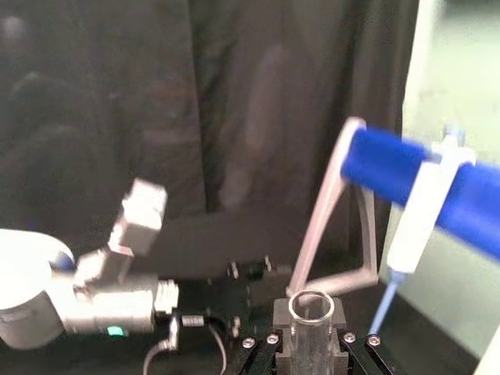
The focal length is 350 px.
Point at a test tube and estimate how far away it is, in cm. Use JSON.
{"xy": [312, 306], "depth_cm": 14.8}
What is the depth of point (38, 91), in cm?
58.6
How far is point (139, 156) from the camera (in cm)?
69.0
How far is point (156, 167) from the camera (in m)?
0.709
